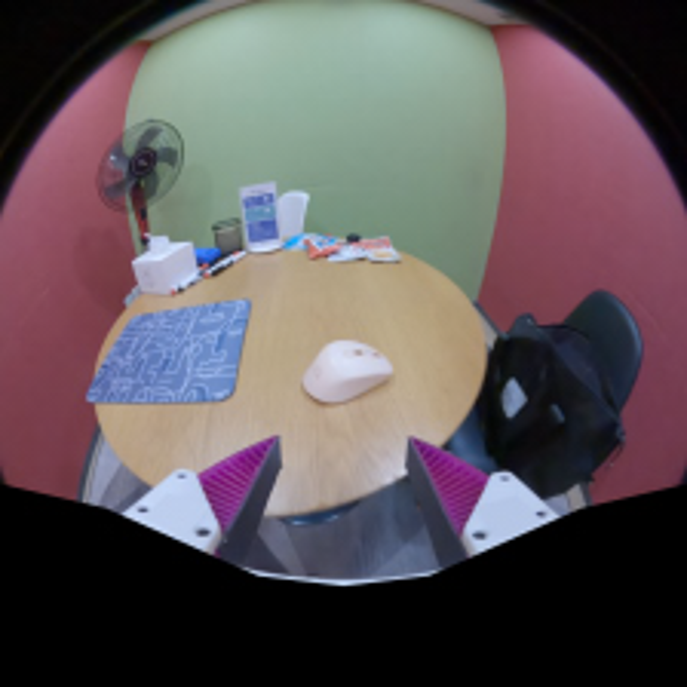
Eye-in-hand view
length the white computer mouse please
It measures roughly 10.3 centimeters.
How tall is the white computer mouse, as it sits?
It's 4.8 centimeters tall.
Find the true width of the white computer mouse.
Somewhere near 6.7 centimeters.
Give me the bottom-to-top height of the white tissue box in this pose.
It stands 11.7 centimeters high.
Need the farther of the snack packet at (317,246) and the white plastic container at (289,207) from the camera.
That would be the white plastic container.
